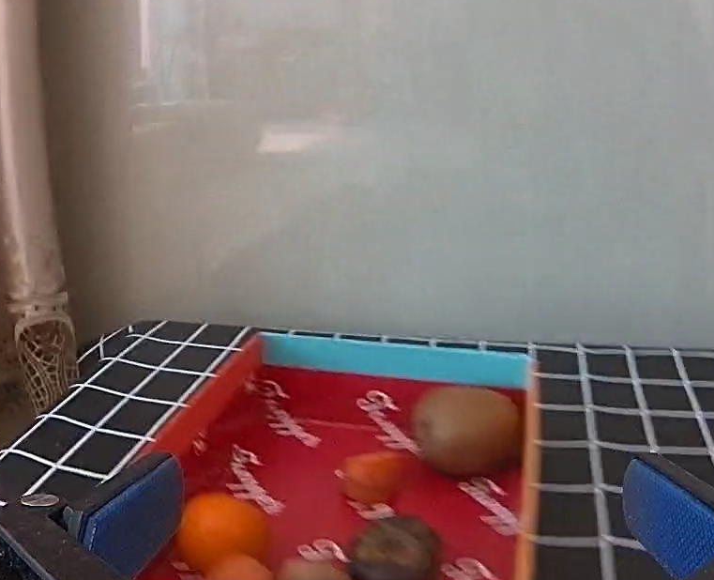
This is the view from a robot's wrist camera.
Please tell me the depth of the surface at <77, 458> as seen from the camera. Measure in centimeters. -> 39.7 centimeters.
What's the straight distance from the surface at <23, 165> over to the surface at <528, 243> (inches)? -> They're about 17.5 inches apart.
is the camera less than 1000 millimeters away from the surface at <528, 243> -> Yes
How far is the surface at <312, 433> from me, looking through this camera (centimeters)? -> The surface at <312, 433> sits about 42.8 centimeters away.
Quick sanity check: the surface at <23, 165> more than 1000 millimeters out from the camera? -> No
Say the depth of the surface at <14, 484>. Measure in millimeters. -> Looks like 366 millimeters.
